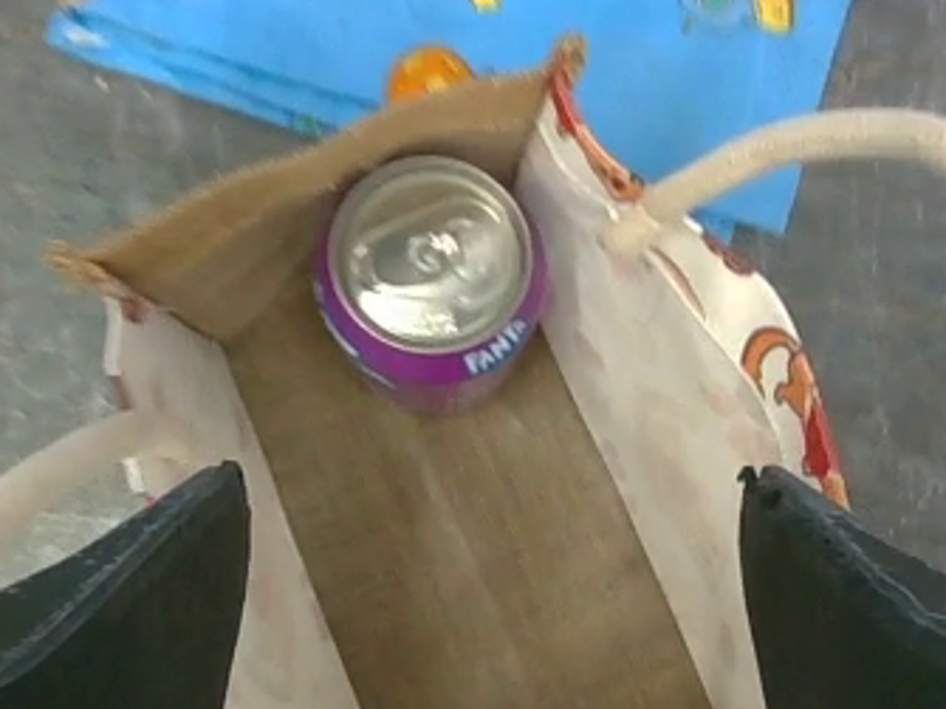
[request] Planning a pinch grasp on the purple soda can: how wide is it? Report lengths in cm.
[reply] Approx. 6 centimetres.
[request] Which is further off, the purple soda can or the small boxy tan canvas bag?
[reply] The small boxy tan canvas bag.
